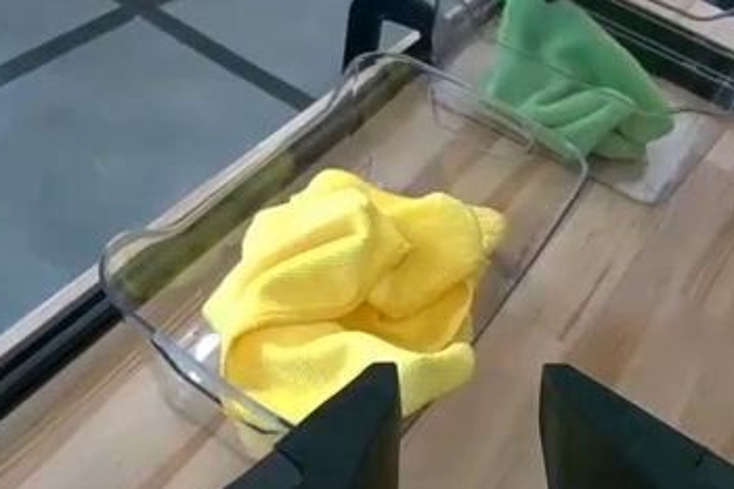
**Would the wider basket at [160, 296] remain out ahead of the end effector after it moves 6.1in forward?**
Yes.

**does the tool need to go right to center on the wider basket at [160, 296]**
No.

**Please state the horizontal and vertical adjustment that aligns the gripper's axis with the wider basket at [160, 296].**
Left: 6.9in and down: 4.1in.

